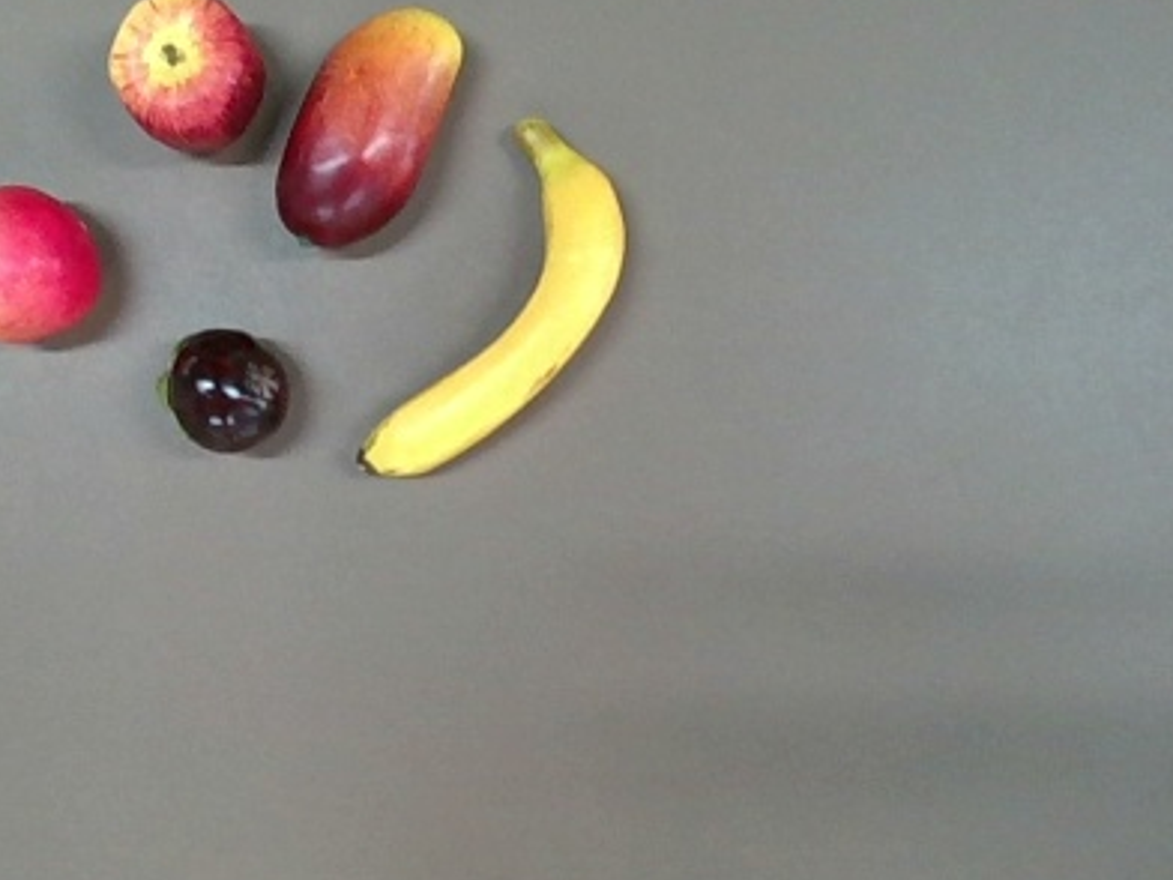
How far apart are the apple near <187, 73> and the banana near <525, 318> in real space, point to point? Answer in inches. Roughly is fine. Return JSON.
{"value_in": 8}
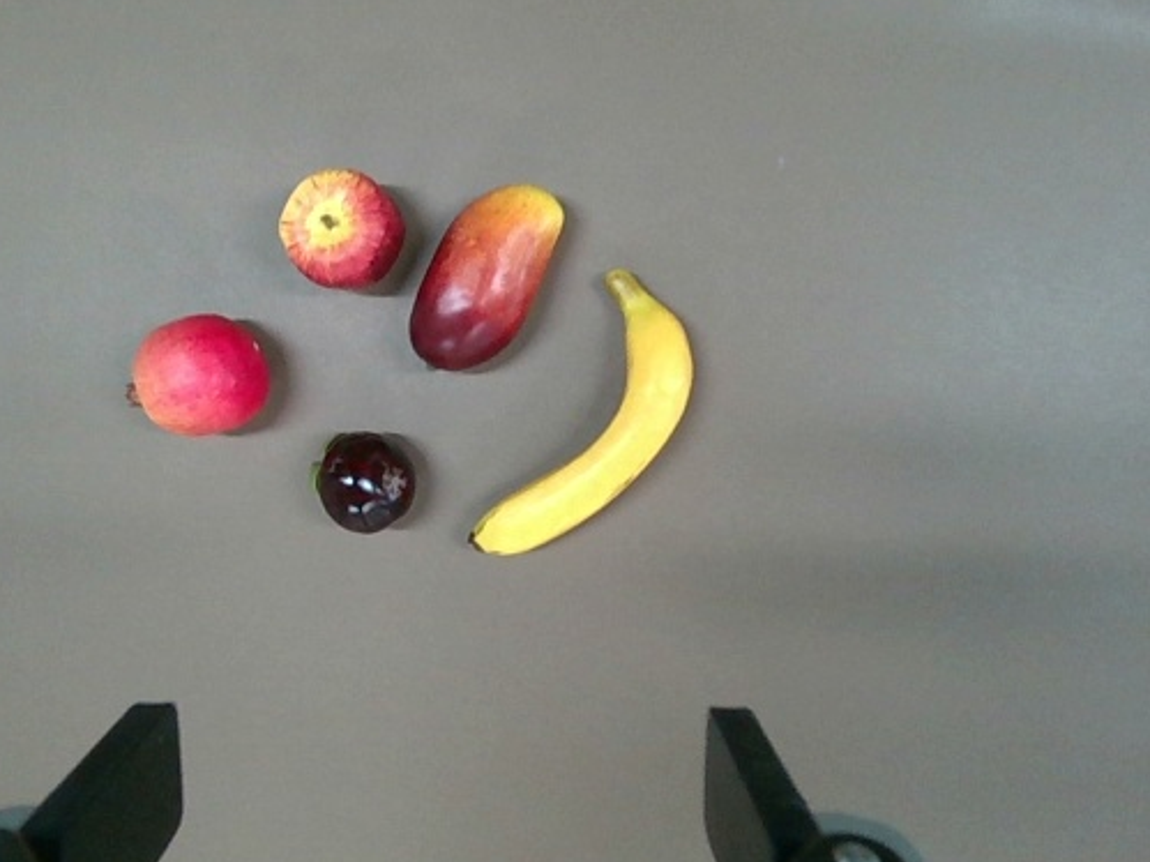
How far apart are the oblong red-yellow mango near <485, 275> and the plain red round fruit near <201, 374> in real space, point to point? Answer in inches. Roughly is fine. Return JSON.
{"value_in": 7}
